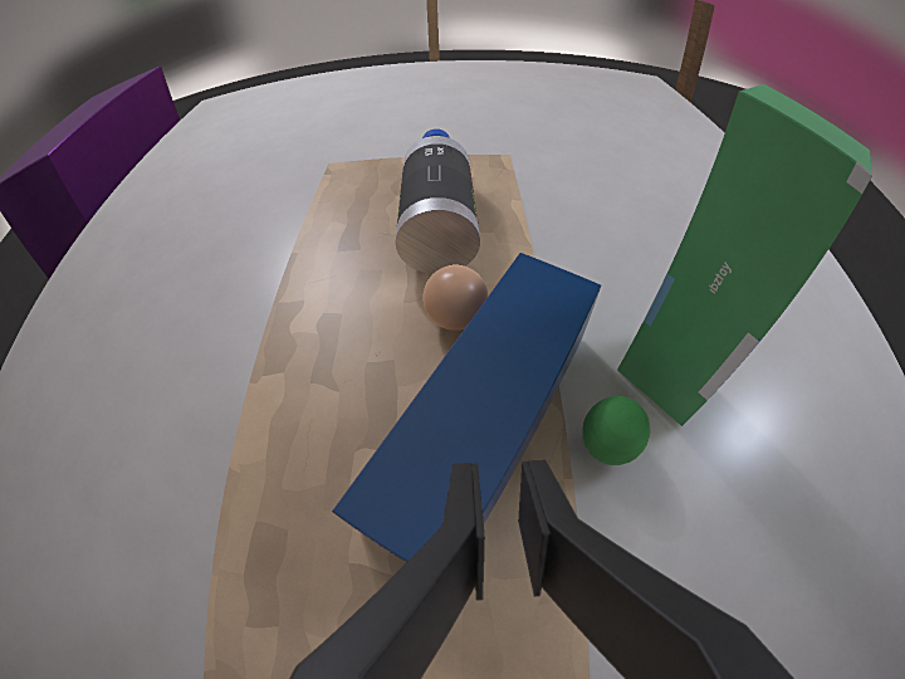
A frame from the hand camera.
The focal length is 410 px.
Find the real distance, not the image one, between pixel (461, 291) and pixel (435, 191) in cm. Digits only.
8.4
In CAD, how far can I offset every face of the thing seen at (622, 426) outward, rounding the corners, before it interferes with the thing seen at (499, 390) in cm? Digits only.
2.3
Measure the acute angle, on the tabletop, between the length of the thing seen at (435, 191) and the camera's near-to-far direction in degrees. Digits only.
0
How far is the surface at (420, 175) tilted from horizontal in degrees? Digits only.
23
